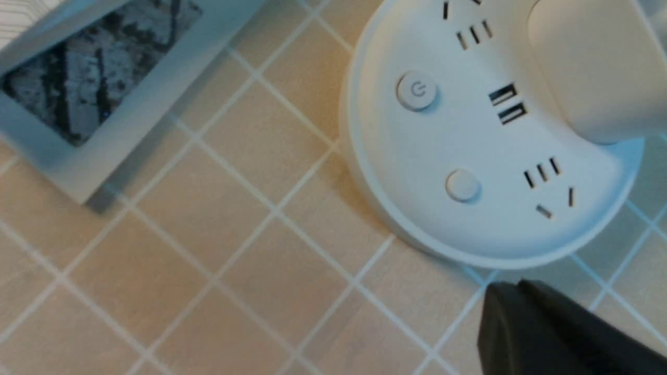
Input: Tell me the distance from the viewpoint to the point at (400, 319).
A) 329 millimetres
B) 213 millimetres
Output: B
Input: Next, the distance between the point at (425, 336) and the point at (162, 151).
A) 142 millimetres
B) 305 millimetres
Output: A
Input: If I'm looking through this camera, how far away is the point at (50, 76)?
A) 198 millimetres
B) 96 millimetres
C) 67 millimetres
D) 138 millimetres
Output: A
